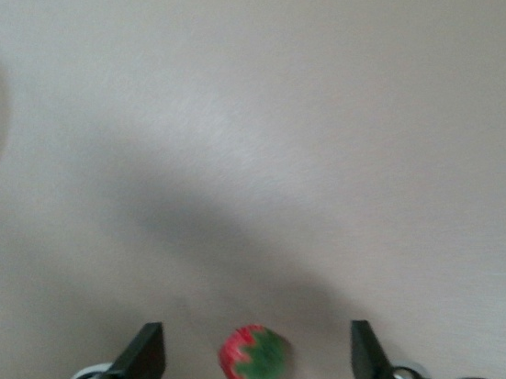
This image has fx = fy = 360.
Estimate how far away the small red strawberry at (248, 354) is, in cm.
18.0
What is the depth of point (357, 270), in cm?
18.5
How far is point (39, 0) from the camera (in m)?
0.29
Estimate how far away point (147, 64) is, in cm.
24.7
